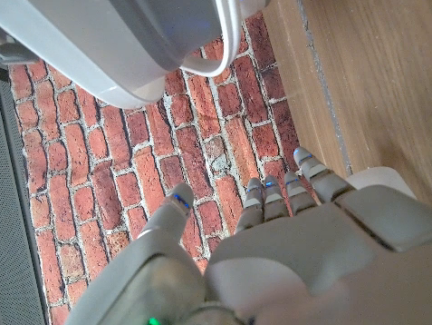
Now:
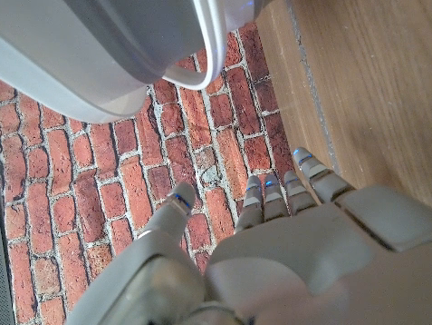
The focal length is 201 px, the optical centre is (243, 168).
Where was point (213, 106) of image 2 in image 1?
[221, 96]
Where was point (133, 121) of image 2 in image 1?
[144, 113]
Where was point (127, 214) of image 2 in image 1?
[142, 203]
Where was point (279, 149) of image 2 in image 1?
[287, 136]
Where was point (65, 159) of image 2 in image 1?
[82, 152]
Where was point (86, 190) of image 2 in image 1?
[103, 180]
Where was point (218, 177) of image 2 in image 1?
[228, 165]
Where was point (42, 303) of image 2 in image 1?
[68, 285]
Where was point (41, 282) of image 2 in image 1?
[66, 266]
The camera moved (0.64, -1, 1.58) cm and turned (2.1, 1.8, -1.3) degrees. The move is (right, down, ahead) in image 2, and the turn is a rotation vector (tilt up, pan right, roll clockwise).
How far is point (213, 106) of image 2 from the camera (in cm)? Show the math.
Same point in image 1: (221, 96)
Lens distortion: small, but non-square pixels can throw off triangulation
Estimated depth ≈ 56.0 cm
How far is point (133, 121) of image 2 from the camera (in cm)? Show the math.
Same point in image 1: (144, 113)
Lens distortion: small, but non-square pixels can throw off triangulation
Estimated depth ≈ 57.0 cm
